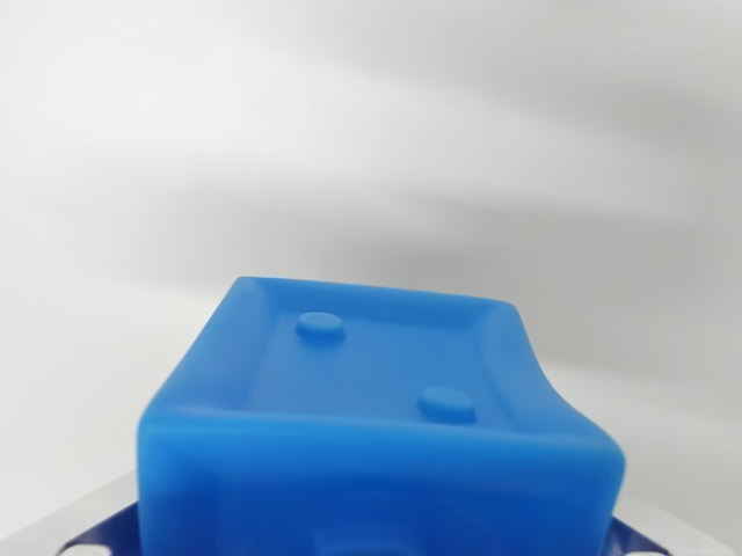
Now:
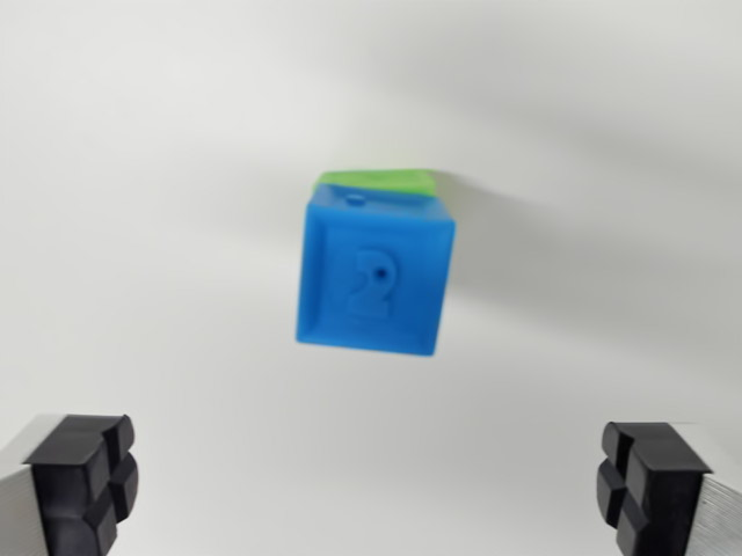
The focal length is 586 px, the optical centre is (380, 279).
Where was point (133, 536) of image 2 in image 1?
out of view
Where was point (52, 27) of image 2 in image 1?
out of view
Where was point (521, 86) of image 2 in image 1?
[533, 297]
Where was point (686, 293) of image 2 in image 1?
out of view
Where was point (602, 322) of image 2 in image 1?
out of view
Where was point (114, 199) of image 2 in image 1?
out of view
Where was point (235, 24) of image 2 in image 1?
[128, 239]
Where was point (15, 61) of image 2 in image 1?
out of view
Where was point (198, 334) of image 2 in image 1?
out of view
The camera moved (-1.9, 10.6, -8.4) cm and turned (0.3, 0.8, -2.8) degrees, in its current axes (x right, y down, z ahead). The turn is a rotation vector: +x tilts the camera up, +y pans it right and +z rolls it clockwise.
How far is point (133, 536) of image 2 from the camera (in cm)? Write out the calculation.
Same point in image 1: out of view, so can't triangulate
Depth by eye ≈ 37.3 cm
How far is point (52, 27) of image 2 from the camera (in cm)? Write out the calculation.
Same point in image 1: out of view, so can't triangulate
Depth by eye ≈ 28.5 cm
